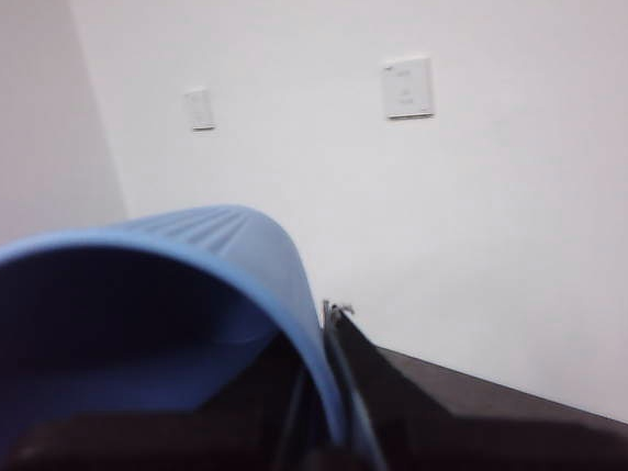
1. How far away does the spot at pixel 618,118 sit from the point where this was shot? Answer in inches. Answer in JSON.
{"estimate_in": 23.8}
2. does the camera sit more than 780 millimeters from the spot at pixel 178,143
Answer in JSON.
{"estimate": true}
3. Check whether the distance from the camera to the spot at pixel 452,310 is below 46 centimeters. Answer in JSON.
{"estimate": false}
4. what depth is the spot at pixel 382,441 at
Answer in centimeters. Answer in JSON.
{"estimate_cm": 6.9}
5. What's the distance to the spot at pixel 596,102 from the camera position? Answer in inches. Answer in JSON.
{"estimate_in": 24.2}
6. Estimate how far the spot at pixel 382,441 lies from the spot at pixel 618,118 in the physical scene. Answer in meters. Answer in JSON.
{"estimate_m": 0.673}
